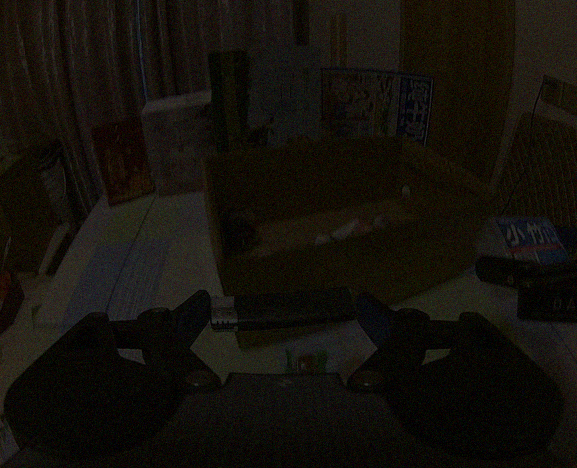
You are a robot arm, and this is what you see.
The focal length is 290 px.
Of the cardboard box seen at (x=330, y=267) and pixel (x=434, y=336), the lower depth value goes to pixel (x=434, y=336).
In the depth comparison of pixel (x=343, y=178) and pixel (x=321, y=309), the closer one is pixel (x=321, y=309).
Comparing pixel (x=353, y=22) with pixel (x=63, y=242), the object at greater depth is pixel (x=63, y=242).
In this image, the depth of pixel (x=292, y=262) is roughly 23 centimetres.
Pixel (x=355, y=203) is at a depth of 50 centimetres.
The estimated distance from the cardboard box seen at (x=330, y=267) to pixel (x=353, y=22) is 90 centimetres.
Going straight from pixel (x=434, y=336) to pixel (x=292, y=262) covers 15 centimetres.
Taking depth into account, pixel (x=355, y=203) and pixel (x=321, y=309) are 39 centimetres apart.
